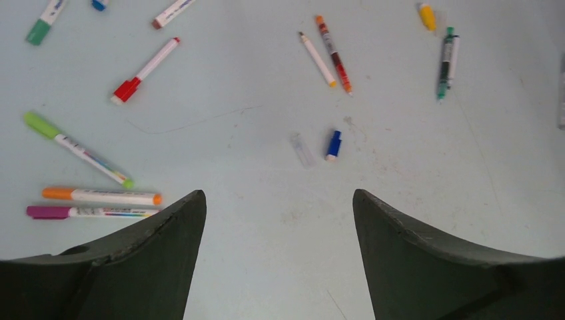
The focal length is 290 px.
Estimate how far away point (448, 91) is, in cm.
40.5
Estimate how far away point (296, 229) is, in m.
0.343
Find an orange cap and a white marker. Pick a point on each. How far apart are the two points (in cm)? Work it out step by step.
Orange cap: at (52, 193), depth ≈ 30.8 cm
White marker: at (322, 67), depth ≈ 37.8 cm
Offset in the image plane ≈ 34.2 cm
Depth offset = 37.8 - 30.8 = 7.0 cm
Distance = √(offset in the image plane² + depth offset²) = √(34.2² + 7.0²) = 34.9 cm
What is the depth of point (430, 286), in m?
0.072
